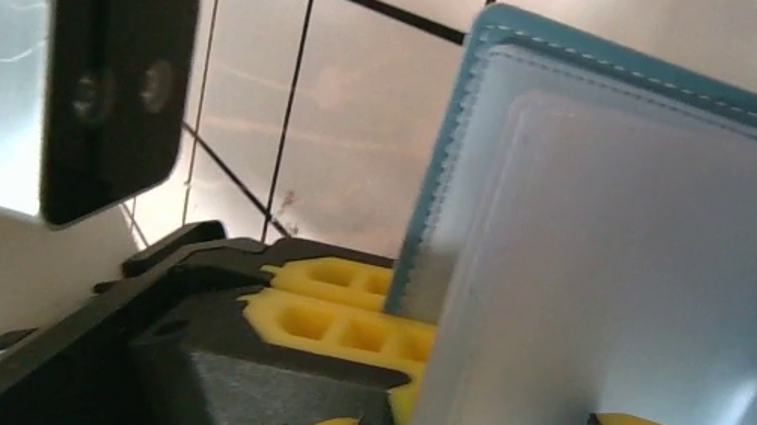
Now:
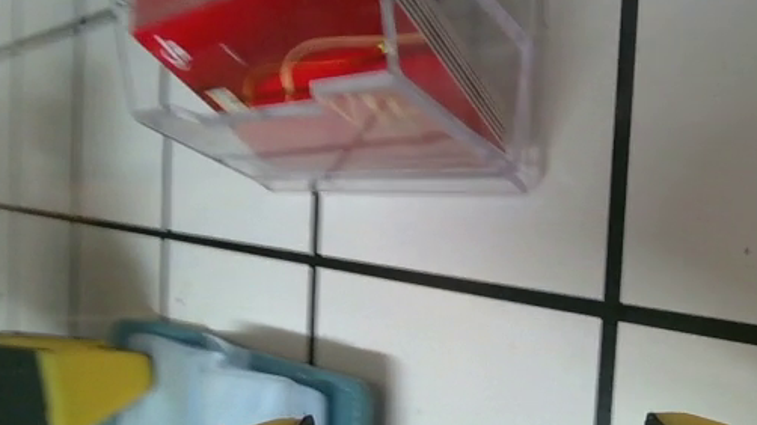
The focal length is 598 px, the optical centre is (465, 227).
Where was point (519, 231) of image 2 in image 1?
out of view
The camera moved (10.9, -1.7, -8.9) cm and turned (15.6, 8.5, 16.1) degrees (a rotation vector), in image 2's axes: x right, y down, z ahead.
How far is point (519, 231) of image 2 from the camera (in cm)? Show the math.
Same point in image 1: out of view, so can't triangulate
Estimated depth ≈ 14.1 cm
